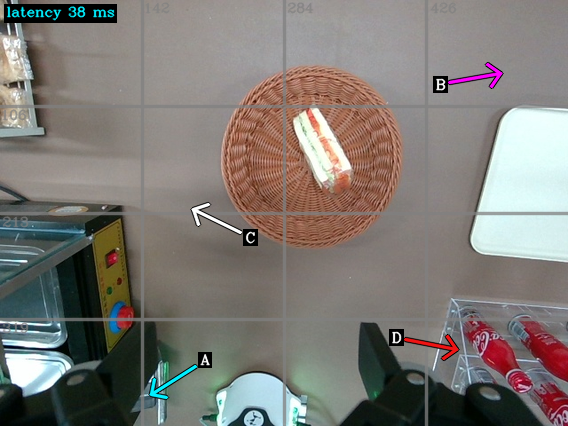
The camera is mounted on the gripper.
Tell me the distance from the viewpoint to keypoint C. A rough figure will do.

65 centimeters

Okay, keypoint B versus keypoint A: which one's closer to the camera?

Keypoint B

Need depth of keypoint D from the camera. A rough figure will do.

71 centimeters

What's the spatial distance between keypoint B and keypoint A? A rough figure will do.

86 centimeters

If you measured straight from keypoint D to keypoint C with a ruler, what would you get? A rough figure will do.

60 centimeters

